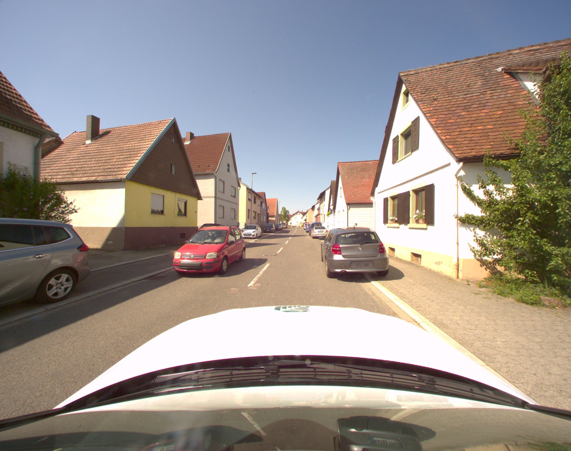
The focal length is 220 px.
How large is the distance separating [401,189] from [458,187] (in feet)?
11.4

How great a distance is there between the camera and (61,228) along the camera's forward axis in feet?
14.9

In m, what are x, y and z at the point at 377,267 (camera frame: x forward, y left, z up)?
(5.57, -2.38, -1.08)

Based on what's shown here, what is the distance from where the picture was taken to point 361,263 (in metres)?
5.62

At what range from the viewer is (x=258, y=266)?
809cm

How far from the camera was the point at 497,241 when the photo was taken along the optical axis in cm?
490

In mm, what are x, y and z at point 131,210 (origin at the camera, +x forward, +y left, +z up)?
(11412, 8064, 750)

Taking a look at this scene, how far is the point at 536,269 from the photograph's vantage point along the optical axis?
4.53m

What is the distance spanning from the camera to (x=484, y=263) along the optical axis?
17.8ft

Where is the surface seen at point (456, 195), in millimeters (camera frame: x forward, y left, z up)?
(5755, -4616, 808)

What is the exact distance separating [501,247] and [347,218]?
1405 centimetres

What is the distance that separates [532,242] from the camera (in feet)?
13.7

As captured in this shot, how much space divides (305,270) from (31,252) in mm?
6310

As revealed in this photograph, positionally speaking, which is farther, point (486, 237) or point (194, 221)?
point (194, 221)

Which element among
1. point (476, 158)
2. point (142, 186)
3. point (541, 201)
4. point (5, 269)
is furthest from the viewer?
point (142, 186)

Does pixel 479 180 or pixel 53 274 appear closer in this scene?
pixel 53 274

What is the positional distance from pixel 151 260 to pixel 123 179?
4.69 meters

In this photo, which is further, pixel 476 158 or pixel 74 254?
pixel 476 158

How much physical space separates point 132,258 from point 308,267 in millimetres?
7413

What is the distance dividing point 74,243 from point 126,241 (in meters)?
7.17

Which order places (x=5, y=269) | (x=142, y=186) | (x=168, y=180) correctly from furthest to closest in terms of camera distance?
(x=168, y=180), (x=142, y=186), (x=5, y=269)

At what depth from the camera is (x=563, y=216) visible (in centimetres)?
386

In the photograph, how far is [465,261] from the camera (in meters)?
5.57
